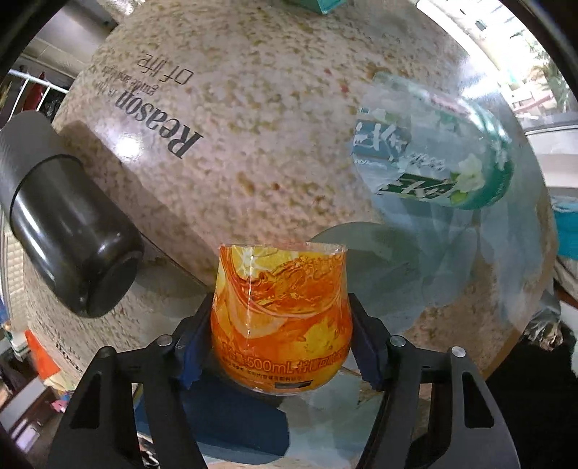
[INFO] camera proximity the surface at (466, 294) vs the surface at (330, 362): The surface at (330, 362).
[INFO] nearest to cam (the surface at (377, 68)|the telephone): Not in this picture.
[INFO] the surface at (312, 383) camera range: 78 mm.
